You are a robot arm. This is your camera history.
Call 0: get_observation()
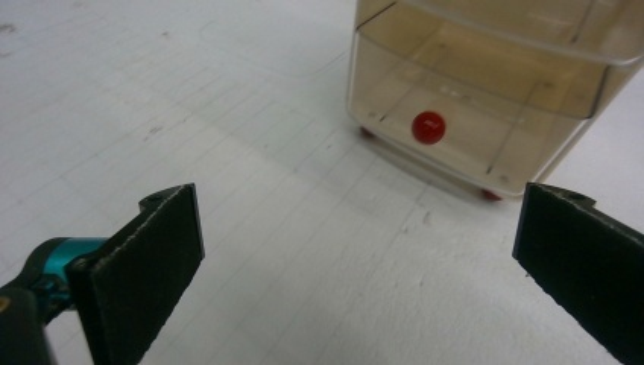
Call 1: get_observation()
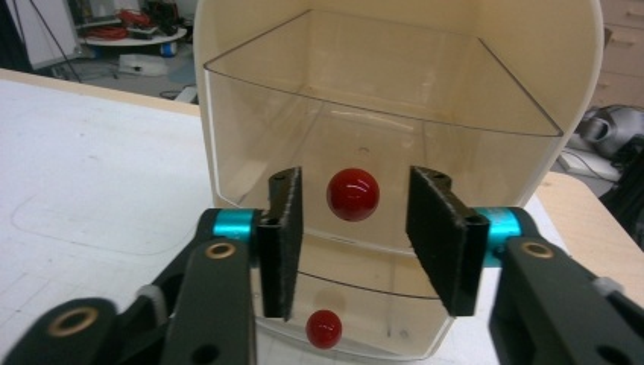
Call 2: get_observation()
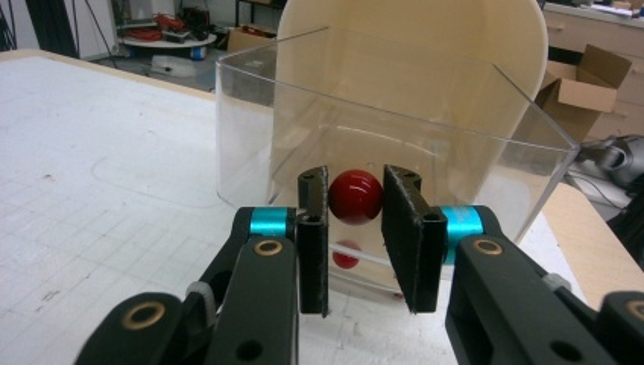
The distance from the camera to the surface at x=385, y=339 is 21.9 cm.
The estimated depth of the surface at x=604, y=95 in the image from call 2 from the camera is 155.5 cm.
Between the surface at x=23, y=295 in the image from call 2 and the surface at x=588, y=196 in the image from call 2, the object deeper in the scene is the surface at x=588, y=196 in the image from call 2.
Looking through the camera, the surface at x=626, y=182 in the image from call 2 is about 190.3 cm away.
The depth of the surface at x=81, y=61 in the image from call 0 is 29.2 cm.
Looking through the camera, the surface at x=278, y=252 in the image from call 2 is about 6.7 cm away.
